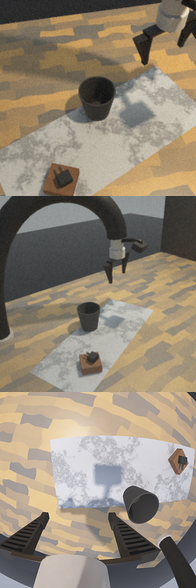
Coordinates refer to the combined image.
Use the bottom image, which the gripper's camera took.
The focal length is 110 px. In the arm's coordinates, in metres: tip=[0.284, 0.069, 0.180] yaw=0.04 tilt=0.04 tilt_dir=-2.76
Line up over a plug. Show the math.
Plug: pixel (182, 461)
Where the gripper would land: (83, 483)
Error right in the picture ≈ 0.293 m
Error up in the picture ≈ 0.091 m
Picture right, in the arm's axes = (cos(yaw), sin(yaw)) = (cos(0.04), sin(0.04)) = (0.999, 0.040)
Picture up, in the arm's axes = (-sin(yaw), cos(yaw)) = (-0.040, 0.999)
Move = error right × picture right + error up × picture up = 0.293 × (0.999, 0.040) + 0.091 × (-0.040, 0.999) = (0.289, 0.103) m
Target = tip + move = (0.284, 0.069) + (0.289, 0.103) = (0.573, 0.172) m
Length of the move = √(0.289² + 0.103²) = 0.307 m
Lined up before the move (within 0.02 m)? 0.307 ≥ 0.02, so no
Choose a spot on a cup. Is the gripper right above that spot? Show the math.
Cup: pixel (140, 505)
Where the gripper would land: (83, 483)
Error right in the picture ≈ 0.171 m
Error up in the picture ≈ -0.055 m
Picture right, in the arm's axes = (cos(yaw), sin(yaw)) = (cos(0.04), sin(0.04)) = (0.999, 0.040)
Picture up, in the arm's axes = (-sin(yaw), cos(yaw)) = (-0.040, 0.999)
Move = error right × picture right + error up × picture up = 0.171 × (0.999, 0.040) + (-0.055) × (-0.040, 0.999) = (0.173, -0.048) m
Target = tip + move = (0.284, 0.069) + (0.173, -0.048) = (0.457, 0.021) m
Length of the move = √(0.173² + (-0.048)²) = 0.180 m
Lined up (within 0.02 m)? 0.180 ≥ 0.02, so no
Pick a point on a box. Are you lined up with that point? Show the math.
Box: pixel (175, 461)
Where the gripper would land: (83, 483)
Error right in the picture ≈ 0.277 m
Error up in the picture ≈ 0.088 m
Picture right, in the arm's axes = (cos(yaw), sin(yaw)) = (cos(0.04), sin(0.04)) = (0.999, 0.040)
Picture up, in the arm's axes = (-sin(yaw), cos(yaw)) = (-0.040, 0.999)
Move = error right × picture right + error up × picture up = 0.277 × (0.999, 0.040) + 0.088 × (-0.040, 0.999) = (0.273, 0.099) m
Target = tip + move = (0.284, 0.069) + (0.273, 0.099) = (0.557, 0.168) m
Length of the move = √(0.273² + 0.099²) = 0.290 m
Lined up (within 0.02 m)? 0.290 ≥ 0.02, so no
